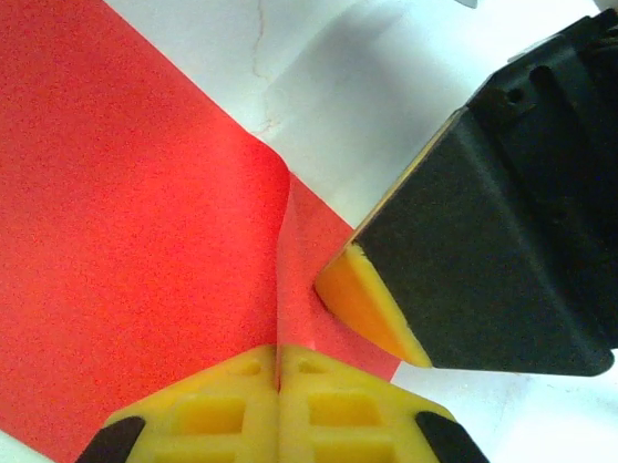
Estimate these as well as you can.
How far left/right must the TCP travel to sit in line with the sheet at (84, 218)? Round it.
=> Approximately 5cm to the left.
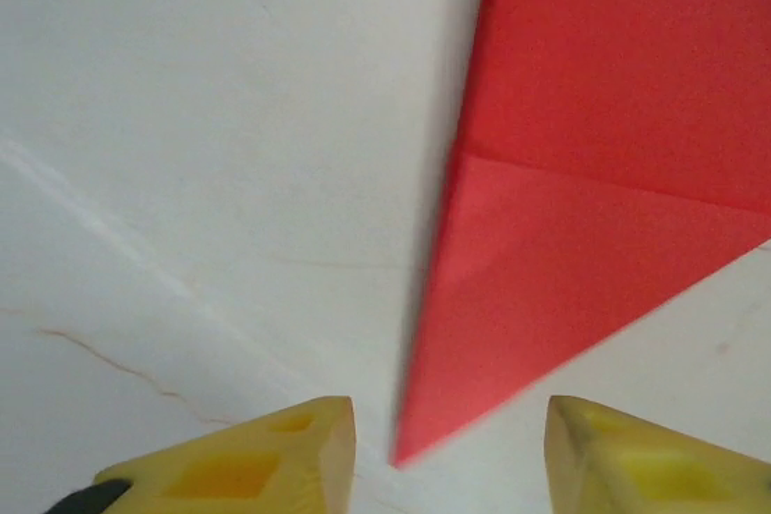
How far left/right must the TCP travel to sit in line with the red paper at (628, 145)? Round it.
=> Approximately 5cm to the right.
